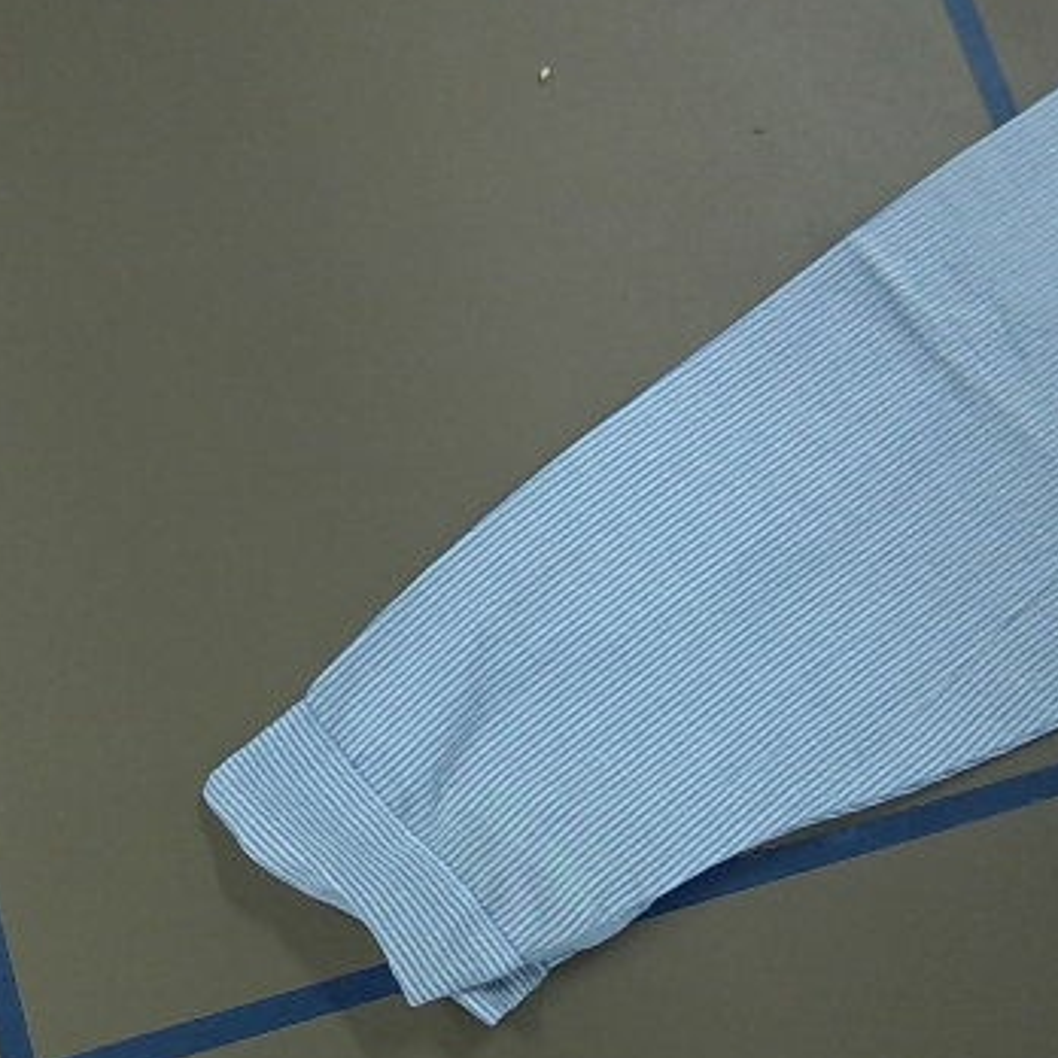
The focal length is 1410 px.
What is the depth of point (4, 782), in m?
0.440
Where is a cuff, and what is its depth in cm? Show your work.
Position in the image: (290, 798)
Endpoints: (247, 746), (463, 989)
Span in pixels = sqrt((463 - 247)^2 + (989 - 746)^2) = 325 px
Physical span: about 10.0 cm
Depth = focal length * physical span / span in pixels = 1410 * 10.0 / 325 = 43.4 cm
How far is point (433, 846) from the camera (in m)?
0.437
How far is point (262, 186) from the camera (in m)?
0.473
